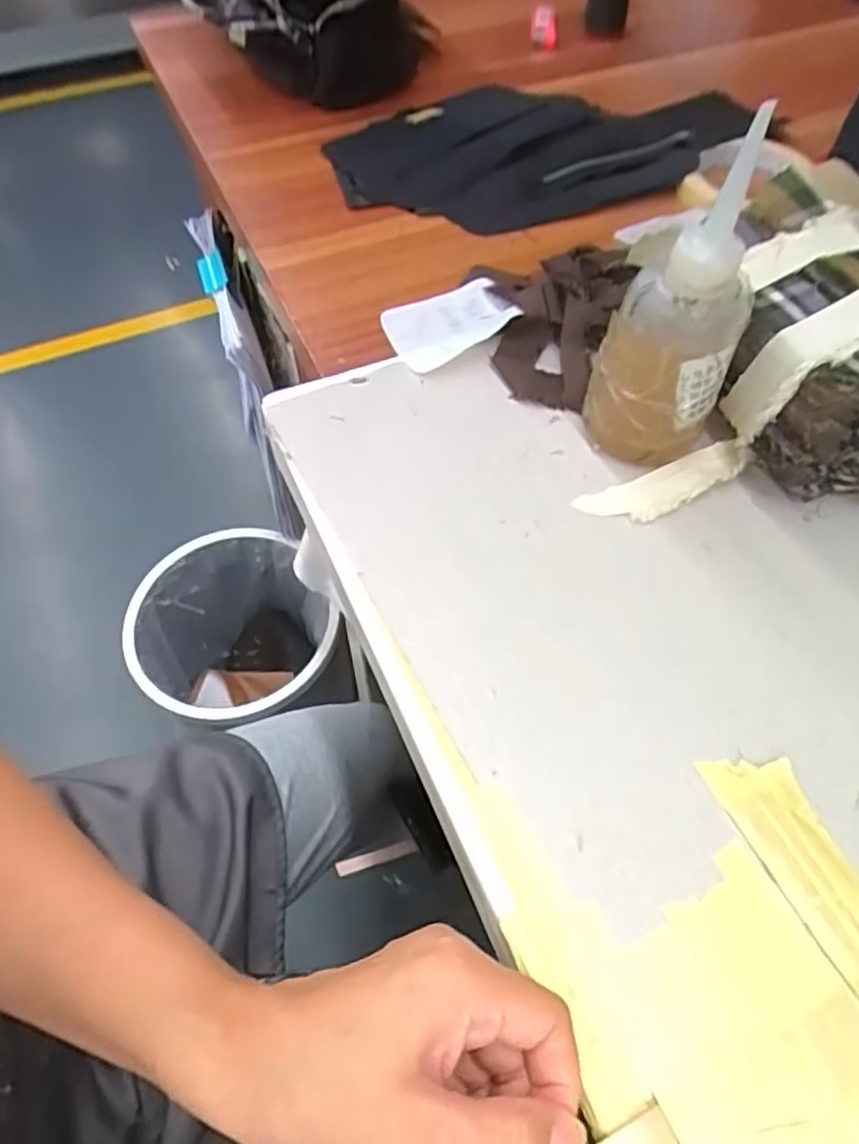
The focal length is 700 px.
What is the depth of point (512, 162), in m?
0.563
